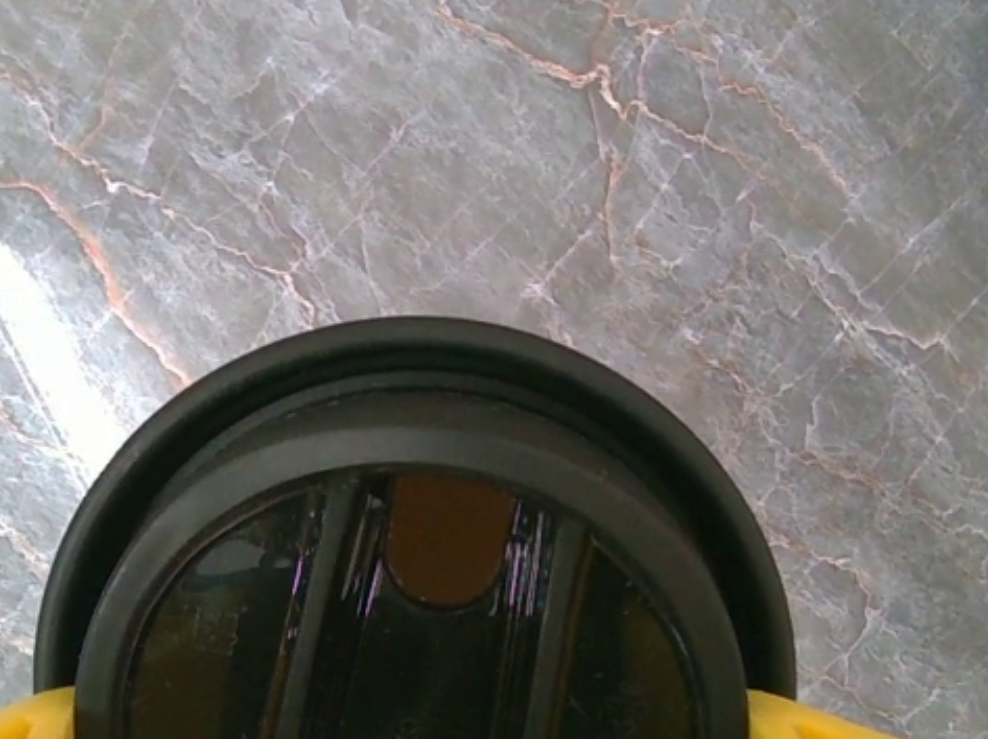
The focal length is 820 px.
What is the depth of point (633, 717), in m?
0.083
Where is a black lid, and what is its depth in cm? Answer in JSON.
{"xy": [412, 677], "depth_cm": 8.8}
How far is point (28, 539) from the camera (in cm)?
21.1
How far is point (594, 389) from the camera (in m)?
0.092
